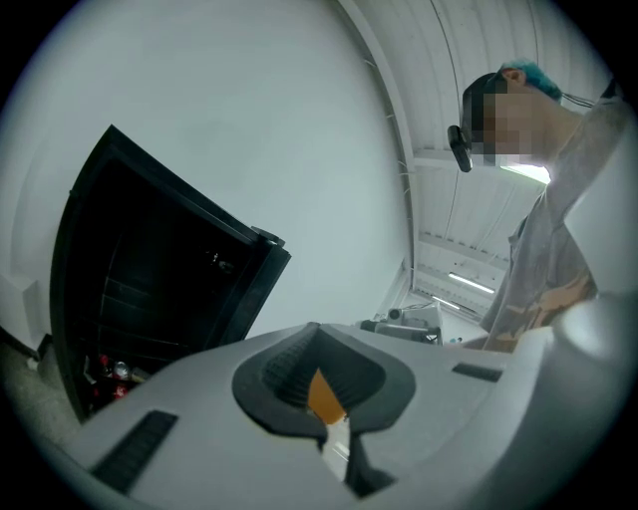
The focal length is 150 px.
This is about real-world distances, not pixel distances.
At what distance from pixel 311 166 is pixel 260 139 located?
1.022 feet

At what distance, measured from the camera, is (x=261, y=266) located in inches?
11.79

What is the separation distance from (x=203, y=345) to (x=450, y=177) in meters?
2.311

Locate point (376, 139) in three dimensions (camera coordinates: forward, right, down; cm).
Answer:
(107.8, 50.0, -99.3)

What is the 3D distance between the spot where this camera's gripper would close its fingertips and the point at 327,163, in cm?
94.1

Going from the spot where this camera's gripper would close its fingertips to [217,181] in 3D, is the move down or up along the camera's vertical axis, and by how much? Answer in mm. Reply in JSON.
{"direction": "up", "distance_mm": 336}

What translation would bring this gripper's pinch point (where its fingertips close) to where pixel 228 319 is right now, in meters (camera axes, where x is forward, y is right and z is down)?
(0.174, -0.203, 0.089)

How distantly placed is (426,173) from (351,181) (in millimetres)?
1201

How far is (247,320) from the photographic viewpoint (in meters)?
0.301

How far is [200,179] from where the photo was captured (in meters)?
0.444

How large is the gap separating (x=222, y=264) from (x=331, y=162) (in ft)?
2.818

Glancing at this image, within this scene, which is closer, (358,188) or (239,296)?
(239,296)

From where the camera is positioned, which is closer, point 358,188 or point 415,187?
point 358,188

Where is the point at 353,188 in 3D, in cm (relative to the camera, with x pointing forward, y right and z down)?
(106.7, 26.1, -49.3)

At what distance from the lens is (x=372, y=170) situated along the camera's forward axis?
1167 mm

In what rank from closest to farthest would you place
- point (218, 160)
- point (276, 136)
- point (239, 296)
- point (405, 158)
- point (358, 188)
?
point (239, 296), point (218, 160), point (276, 136), point (358, 188), point (405, 158)

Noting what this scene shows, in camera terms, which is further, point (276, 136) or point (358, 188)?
point (358, 188)

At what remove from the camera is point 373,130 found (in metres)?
1.016

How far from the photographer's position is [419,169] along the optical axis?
1.461 metres

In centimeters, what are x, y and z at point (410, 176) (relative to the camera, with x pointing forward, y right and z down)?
(155.4, 111.4, -94.3)

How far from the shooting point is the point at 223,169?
1.609 ft

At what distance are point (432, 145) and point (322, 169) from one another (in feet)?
4.686

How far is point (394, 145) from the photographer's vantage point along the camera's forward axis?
4.305 feet

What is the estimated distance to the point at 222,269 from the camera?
11.96 inches

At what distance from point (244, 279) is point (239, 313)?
75 millimetres

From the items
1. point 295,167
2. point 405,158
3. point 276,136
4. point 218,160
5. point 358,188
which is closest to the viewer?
point 218,160

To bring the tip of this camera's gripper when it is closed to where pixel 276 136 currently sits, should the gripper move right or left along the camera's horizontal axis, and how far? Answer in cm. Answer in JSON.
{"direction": "left", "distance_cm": 20.3}
